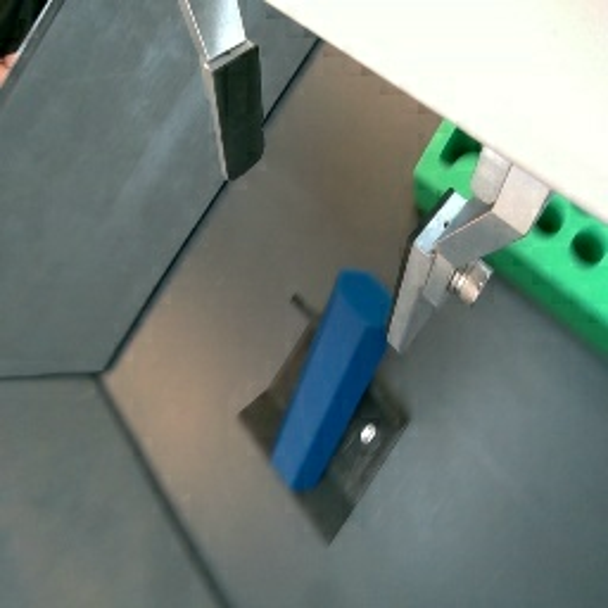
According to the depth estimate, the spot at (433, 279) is 116 mm from the camera.
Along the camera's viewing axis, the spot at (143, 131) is 405 mm out.
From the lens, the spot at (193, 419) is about 410 mm away.
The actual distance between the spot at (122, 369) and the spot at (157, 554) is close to 169 mm.
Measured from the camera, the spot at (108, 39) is 379 mm away.
